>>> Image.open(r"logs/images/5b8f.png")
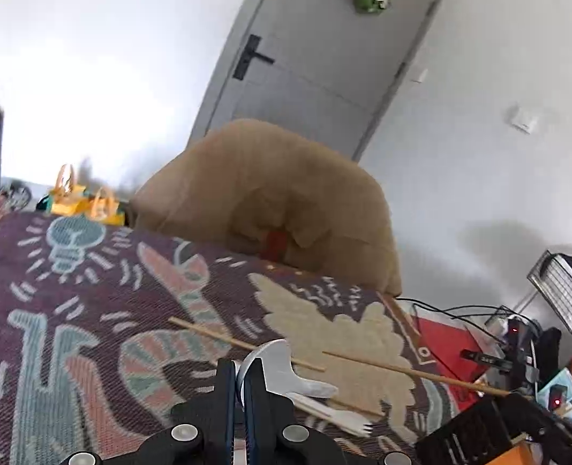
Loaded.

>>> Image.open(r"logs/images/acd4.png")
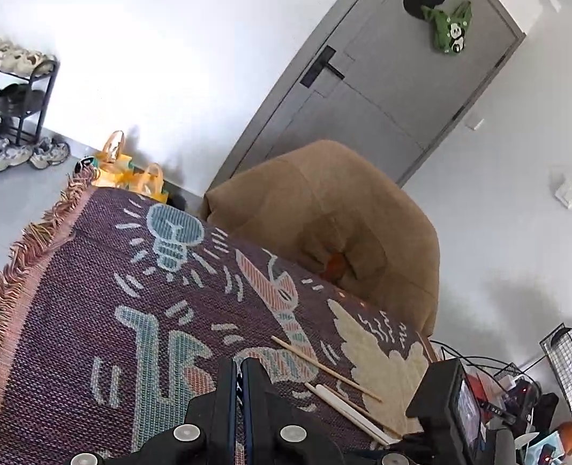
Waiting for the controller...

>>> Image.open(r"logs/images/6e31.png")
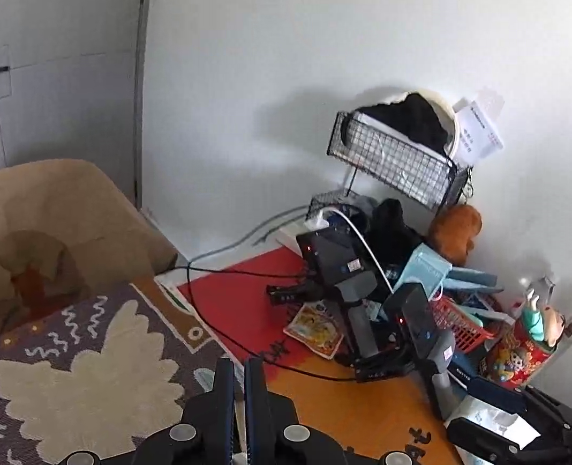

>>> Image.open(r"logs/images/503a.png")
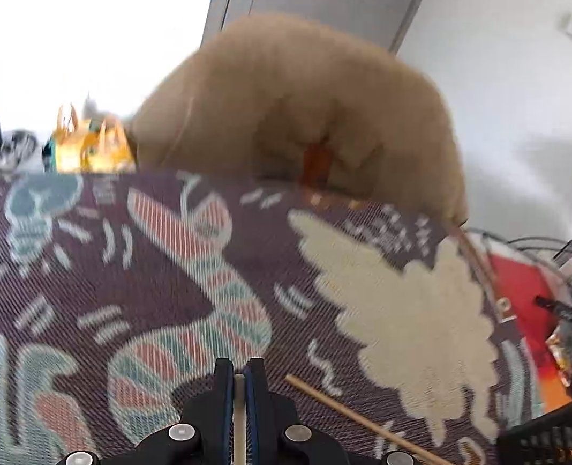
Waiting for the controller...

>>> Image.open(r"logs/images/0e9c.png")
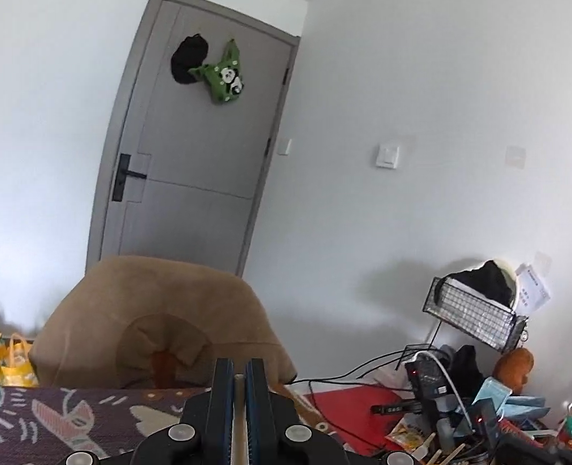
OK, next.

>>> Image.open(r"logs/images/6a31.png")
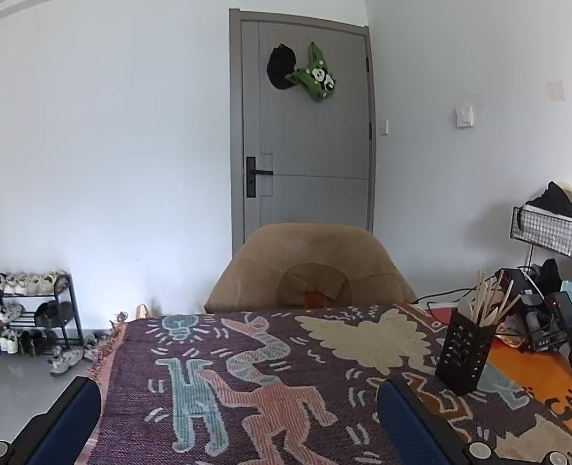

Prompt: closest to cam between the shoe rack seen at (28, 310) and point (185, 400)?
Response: point (185, 400)

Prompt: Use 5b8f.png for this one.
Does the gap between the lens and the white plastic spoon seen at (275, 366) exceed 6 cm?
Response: yes

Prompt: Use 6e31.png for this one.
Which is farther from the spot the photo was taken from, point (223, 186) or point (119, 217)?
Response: point (223, 186)

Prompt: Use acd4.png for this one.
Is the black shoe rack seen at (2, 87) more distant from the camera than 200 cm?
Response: no

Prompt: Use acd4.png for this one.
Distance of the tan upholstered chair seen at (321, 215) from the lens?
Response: 66.2 cm

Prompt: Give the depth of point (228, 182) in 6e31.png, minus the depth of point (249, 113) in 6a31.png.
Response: -62.8 cm

